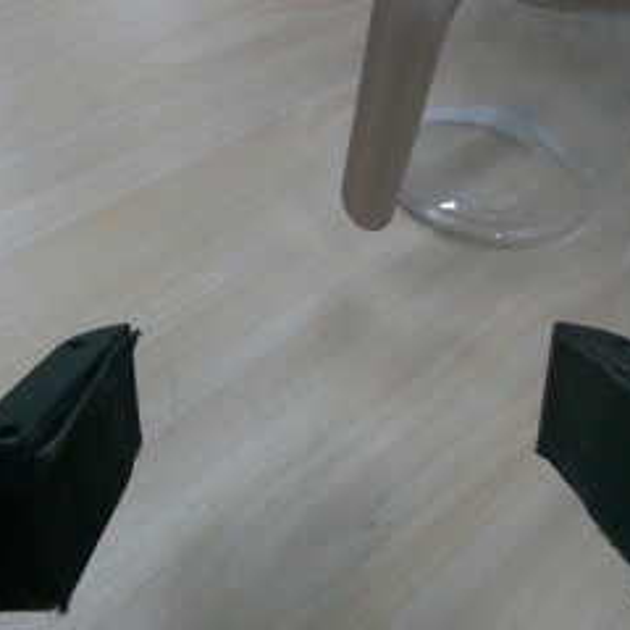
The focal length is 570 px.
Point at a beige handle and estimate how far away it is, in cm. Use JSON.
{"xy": [376, 132], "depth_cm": 13.8}
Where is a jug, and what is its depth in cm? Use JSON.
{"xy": [518, 93], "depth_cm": 17.5}
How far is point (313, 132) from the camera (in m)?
0.22
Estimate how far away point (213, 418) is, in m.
0.15
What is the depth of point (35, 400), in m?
0.07
